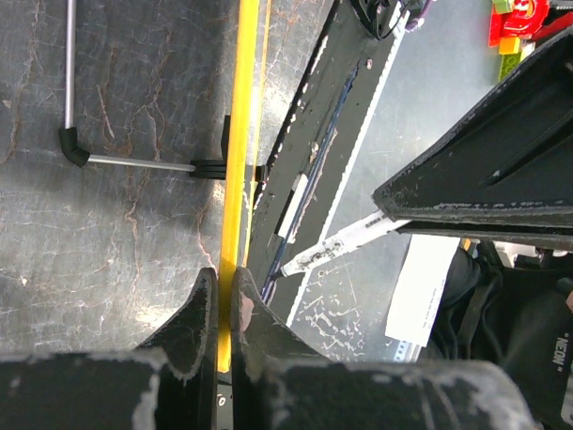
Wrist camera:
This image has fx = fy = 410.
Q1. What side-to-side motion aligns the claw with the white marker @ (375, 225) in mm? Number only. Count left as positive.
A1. -59

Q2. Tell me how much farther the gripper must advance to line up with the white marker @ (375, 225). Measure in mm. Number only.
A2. 21

